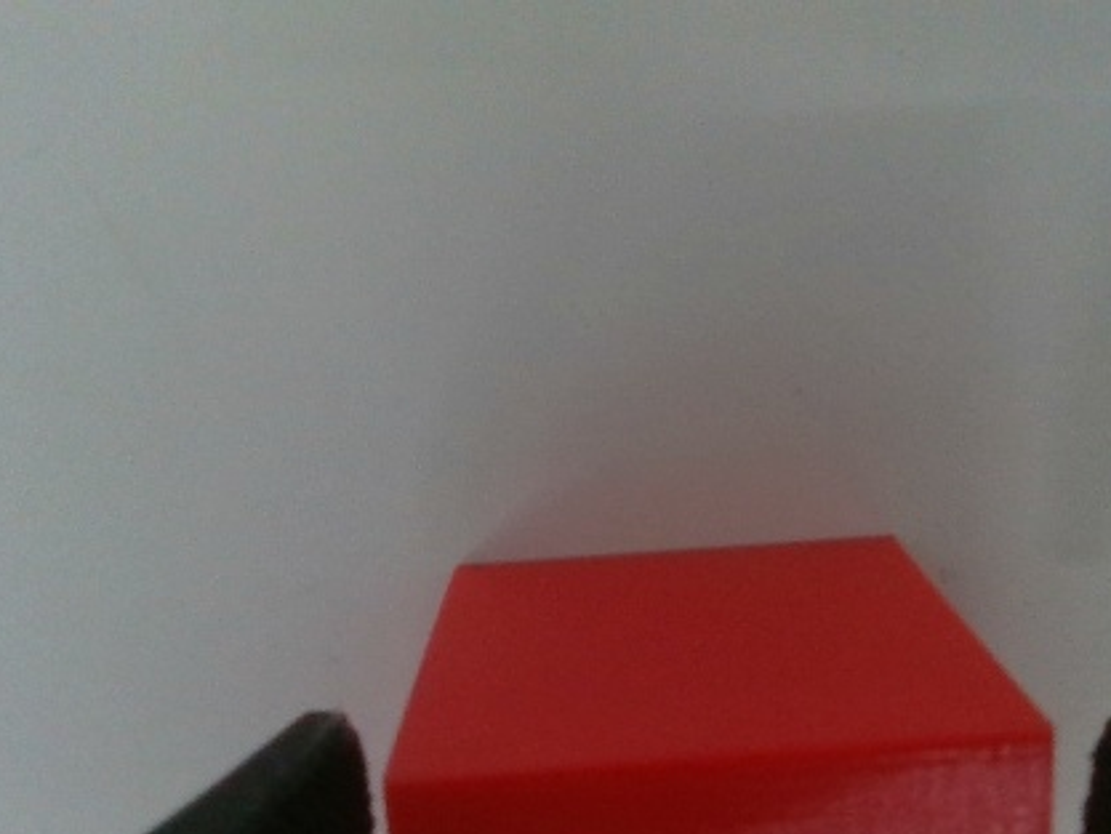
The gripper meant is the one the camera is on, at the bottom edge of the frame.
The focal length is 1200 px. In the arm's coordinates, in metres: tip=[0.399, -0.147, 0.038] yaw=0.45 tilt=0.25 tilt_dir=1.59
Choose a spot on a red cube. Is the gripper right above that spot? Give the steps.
Red cube: at (707, 720)
Spot straight below the gripper: (723, 810)
Offset right in the image ≈ -0.004 m
Offset up in the image ≈ 0.015 m
Image right, in the arm's axes = (cos(yaw), sin(yaw)) = (cos(0.45), sin(0.45)) = (0.900, 0.435)
Image up, in the arm's axes = (-sin(yaw), cos(yaw)) = (-0.435, 0.900)
Move = offset right · image right + offset up · image up = -0.004 · (0.900, 0.435) + 0.015 · (-0.435, 0.900) = (-0.010, 0.012) m
Goal = tip + move = (0.399, -0.147) + (-0.010, 0.012) = (0.389, -0.135) m
Length of the move = √((-0.010)² + 0.012²) = 0.016 m
Lined up (within 0.02 m)? 0.016 < 0.02, so yes
